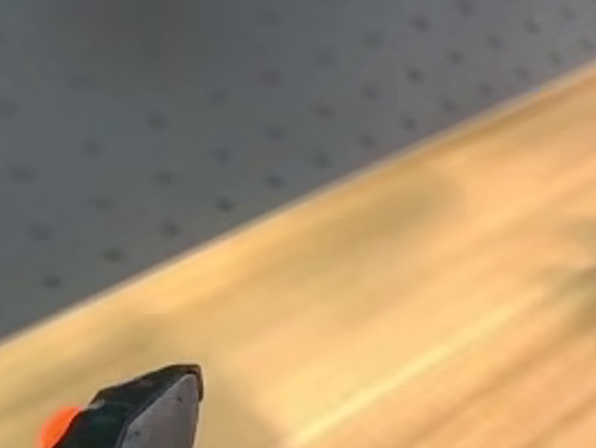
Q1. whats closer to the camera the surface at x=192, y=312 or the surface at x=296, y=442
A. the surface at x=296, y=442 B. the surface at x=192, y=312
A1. A

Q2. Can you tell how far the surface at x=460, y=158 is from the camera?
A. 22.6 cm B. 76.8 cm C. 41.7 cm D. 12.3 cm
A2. C

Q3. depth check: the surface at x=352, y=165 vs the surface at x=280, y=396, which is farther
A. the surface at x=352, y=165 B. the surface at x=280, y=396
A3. A

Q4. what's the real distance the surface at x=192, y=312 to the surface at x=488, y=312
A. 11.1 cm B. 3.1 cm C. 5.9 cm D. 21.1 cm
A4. A

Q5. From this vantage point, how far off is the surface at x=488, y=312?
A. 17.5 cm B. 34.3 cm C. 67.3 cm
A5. B

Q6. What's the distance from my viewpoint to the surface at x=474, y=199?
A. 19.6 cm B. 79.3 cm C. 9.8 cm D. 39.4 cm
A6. D

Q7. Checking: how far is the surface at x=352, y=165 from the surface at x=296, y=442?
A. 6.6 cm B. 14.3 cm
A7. B

